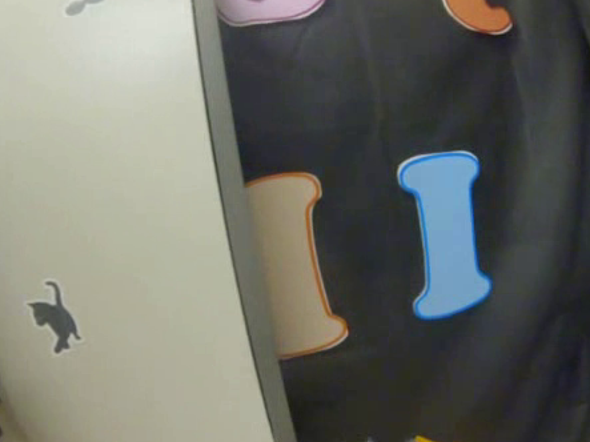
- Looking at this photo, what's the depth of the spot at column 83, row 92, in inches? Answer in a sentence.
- The distance between the lens and the spot at column 83, row 92 is 10.5 inches.
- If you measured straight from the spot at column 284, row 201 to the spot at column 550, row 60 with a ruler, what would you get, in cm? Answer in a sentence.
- A straight line from the spot at column 284, row 201 to the spot at column 550, row 60 would be 61.7 centimeters long.
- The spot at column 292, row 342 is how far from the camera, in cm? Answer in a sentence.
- The camera sees the spot at column 292, row 342 at a depth of 63.0 centimeters.
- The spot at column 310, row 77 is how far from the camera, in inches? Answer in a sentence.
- In this image, the depth of the spot at column 310, row 77 is roughly 25.0 inches.
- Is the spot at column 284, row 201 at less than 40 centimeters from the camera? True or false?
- False
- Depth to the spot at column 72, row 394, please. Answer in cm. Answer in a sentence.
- The camera sees the spot at column 72, row 394 at a depth of 25.8 centimeters.
